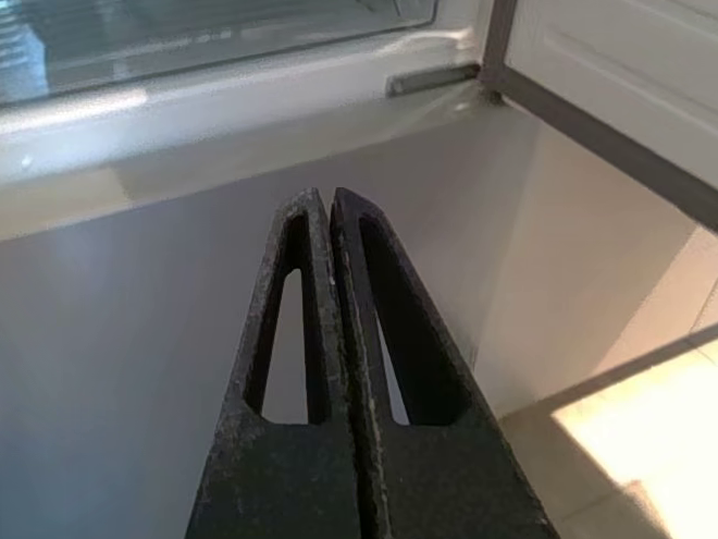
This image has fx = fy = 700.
> The lowest fridge panel at pixel (91, 363) or pixel (598, 204), which one's closer?
the lowest fridge panel at pixel (91, 363)
> Checking: how far is pixel (104, 429) from the lowest fridge panel at pixel (91, 363)?
9.1 cm
> How far away does pixel (694, 342) sit from the point where this was shot?
149.0 cm
> How much further from the lens than pixel (379, 21) is pixel (660, 258)?
51.7 cm
> If you measured from the camera, how much farther would pixel (104, 429) be than pixel (654, 83)?
14.0 cm
> Tell me how far into the scene pixel (70, 61) sits, measured from the camera.
50.3 cm
> What's the 3D distance pixel (598, 204) to pixel (694, 342)?
70.8 cm
